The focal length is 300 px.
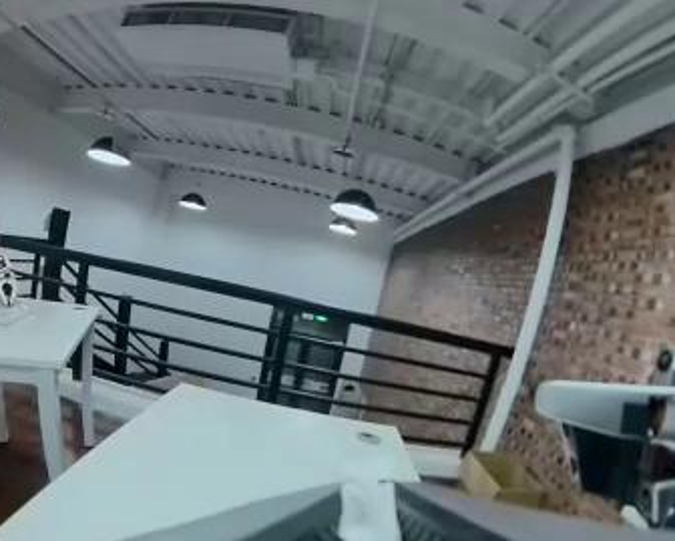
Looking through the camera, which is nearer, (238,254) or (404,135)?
(404,135)

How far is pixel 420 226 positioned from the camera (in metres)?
4.91

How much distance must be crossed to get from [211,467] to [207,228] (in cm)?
638.0

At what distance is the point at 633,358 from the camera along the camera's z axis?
992 mm

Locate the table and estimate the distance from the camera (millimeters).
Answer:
(167, 457), 405 millimeters

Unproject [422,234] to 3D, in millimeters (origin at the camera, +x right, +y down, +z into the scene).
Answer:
(1345, -599, 4750)

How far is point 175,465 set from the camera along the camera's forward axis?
0.39 metres

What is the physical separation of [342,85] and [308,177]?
271.5cm

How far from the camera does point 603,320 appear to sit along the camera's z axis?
1241 millimetres

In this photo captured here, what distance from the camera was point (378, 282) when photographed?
6.30 meters

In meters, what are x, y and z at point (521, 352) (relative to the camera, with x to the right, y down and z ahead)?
(1.140, 0.475, 1.627)

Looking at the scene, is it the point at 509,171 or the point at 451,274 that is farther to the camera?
the point at 451,274

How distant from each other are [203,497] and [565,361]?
1.87m

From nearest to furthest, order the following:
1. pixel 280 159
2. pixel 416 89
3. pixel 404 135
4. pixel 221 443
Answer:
pixel 221 443, pixel 416 89, pixel 404 135, pixel 280 159

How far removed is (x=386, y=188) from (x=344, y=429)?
15.975ft

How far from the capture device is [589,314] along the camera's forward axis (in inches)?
53.15

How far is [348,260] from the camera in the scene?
630.5cm

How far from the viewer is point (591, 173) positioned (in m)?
1.57
